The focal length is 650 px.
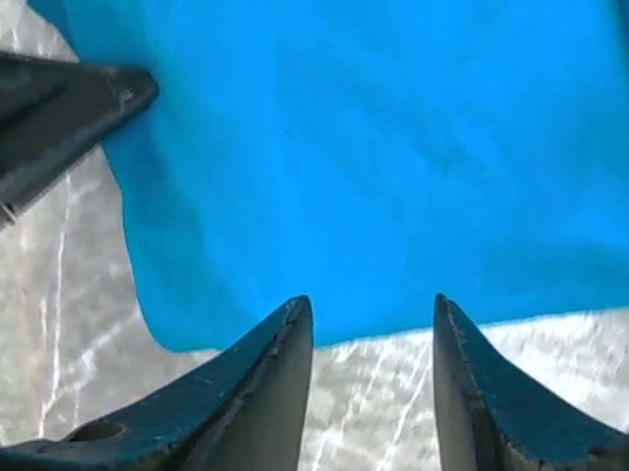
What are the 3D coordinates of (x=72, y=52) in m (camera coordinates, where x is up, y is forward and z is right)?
(0.091, 0.336, -0.119)

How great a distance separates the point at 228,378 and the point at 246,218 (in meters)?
0.18

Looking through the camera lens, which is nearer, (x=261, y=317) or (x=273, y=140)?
(x=273, y=140)

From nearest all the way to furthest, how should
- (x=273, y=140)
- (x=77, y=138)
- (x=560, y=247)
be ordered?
(x=560, y=247), (x=273, y=140), (x=77, y=138)

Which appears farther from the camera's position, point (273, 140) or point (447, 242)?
point (273, 140)

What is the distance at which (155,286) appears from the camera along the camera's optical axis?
31.3 centimetres

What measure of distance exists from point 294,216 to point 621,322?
5.00 inches

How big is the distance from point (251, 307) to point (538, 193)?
134 mm

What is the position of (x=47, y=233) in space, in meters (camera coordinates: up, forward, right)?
(0.001, 0.384, -0.148)

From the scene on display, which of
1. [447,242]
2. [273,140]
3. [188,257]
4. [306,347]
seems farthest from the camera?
[188,257]

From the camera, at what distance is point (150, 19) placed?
0.921ft

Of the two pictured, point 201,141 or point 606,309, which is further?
point 201,141

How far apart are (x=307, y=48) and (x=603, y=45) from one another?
0.339ft

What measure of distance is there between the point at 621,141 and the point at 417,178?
70 millimetres

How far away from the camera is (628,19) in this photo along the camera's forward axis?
0.18m

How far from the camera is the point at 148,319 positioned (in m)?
0.32

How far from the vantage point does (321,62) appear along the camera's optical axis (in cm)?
23.7

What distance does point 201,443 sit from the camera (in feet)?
0.24

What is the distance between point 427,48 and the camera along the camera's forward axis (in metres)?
0.22

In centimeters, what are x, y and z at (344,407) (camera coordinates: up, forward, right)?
(-7.6, 28.9, 1.4)

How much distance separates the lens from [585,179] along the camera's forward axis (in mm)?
198

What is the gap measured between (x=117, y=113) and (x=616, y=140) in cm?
20.0

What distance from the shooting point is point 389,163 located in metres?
0.23
